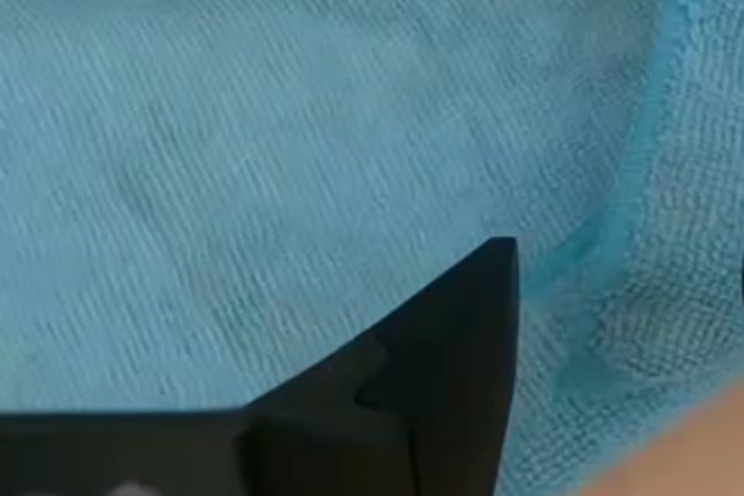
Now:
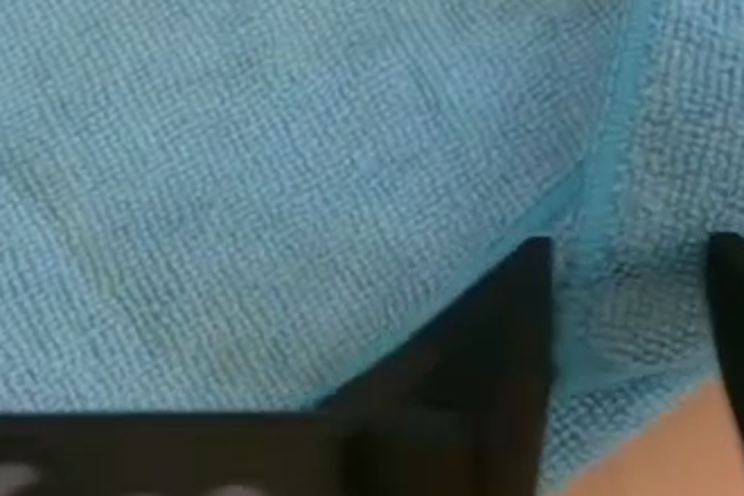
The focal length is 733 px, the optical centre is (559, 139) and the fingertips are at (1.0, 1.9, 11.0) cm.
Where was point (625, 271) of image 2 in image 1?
[636, 292]
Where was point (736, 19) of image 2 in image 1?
[738, 85]
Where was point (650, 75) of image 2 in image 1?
[665, 124]
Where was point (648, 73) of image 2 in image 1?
[663, 122]
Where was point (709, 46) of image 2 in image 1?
[714, 106]
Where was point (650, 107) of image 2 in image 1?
[665, 150]
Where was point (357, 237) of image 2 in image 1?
[415, 260]
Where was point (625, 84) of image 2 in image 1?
[644, 131]
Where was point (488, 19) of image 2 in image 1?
[534, 77]
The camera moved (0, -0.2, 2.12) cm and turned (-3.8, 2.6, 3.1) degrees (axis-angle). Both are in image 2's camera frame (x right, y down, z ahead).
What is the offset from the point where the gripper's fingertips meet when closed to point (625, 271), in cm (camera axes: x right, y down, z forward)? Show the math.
Match in image 1: (636, 292)
Lens distortion: small
Corrected for the turn = (636, 292) rotated by (3.8, -2.6, -3.1) degrees = (609, 238)
Parallax in y = 238 - 271 = -33 px
Pixels from centre = 238 - 139 = 99 px
Depth = (focal length × move down - pixels from centre × move ahead) / parallax = (733 × (-0.2) - 99 × 2.12) / (-33) = (-146.6 - 209.88) / (-33) = -356.48 / (-33) = 10.8 cm
Right of the camera = (x - centre x) × depth / focal length = (625 - 559) × 10.8 / 733 = 1.0 cm
Down from the camera = (y - centre y) × depth / focal length = (271 - 139) × 10.8 / 733 = 1.9 cm
From the fingertips = (right, down, depth) - fingertips = (1.0, 1.9, 10.8) - (1.0, 1.9, 11.0) = (0.0, 0.0, -0.2) cm
Is that point where the fingertips would close? yes
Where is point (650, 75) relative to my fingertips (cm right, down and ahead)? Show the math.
Match in image 1: (665, 124)
Lens distortion: small, but the point shifts too little to triangulate reliably
Depth by eye ≈ 11.7 cm
Right of the camera = (x - centre x) × depth / focal length = (650 - 559) × 11.7 / 733 = 1.5 cm
Down from the camera = (y - centre y) × depth / focal length = (75 - 139) × 11.7 / 733 = -1.0 cm
From the fingertips = (right, down, depth) - fingertips = (1.5, -1.0, 11.7) - (1.0, 1.9, 11.0) = (0.5, -2.9, 0.7) cm
Is that point where the fingertips would close? no
